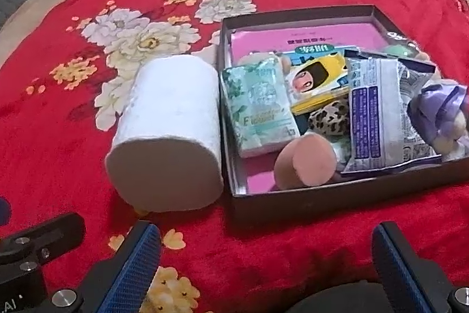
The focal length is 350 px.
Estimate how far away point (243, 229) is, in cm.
25.8
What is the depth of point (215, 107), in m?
0.29
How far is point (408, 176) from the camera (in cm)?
24.7
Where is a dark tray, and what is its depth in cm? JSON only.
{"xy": [366, 193], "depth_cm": 25.2}
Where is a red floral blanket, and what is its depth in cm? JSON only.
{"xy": [9, 136], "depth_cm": 36.8}
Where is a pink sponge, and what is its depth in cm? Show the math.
Position in the image: (304, 164)
Endpoints: (274, 164), (336, 156)
Size in the image = √((336 − 274)² + (164 − 156)²) = 63 px
Real size ≈ 4.5 cm
Distance = focal length × real size / size in the image = 350 × 4.5 / 63 = 25.0 cm
